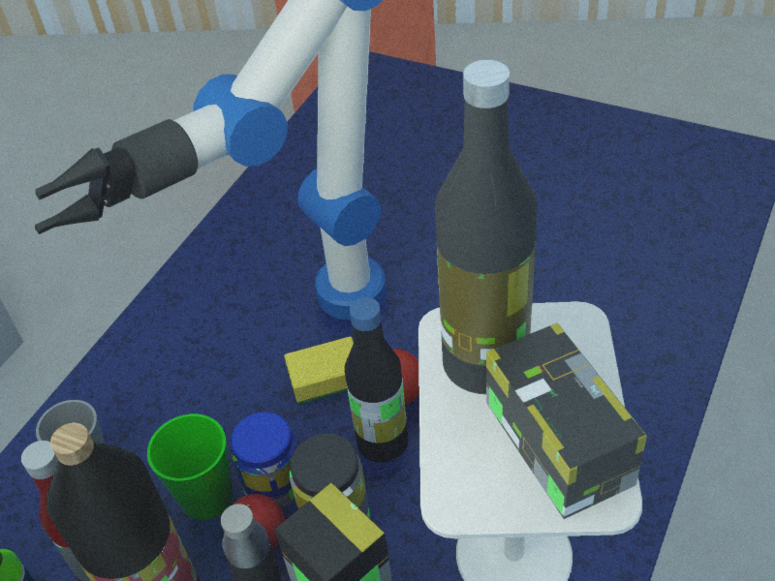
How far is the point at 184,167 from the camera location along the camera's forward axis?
955 millimetres

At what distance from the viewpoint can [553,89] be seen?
307.5 cm

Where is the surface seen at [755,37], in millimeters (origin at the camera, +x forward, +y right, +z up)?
(3189, 1212, 835)

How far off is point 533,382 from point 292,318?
0.567 m

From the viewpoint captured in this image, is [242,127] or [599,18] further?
[599,18]

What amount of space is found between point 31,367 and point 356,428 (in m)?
1.626

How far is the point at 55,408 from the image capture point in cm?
107.3

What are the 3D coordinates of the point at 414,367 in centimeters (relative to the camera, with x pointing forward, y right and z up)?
(112.1, 3.1, -8.9)

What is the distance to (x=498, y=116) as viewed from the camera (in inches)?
25.32

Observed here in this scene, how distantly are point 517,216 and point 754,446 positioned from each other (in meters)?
1.666

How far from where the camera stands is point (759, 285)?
2.458 m

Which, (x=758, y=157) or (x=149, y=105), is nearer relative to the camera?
(x=758, y=157)

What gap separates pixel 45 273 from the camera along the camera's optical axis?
2675 millimetres

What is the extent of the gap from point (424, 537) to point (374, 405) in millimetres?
154

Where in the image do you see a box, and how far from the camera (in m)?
[563,419], 0.721 m

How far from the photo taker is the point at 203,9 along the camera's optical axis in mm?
3396

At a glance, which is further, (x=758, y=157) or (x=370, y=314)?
(x=758, y=157)

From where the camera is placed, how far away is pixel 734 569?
1.951 m

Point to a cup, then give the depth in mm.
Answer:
(190, 457), 1076 mm
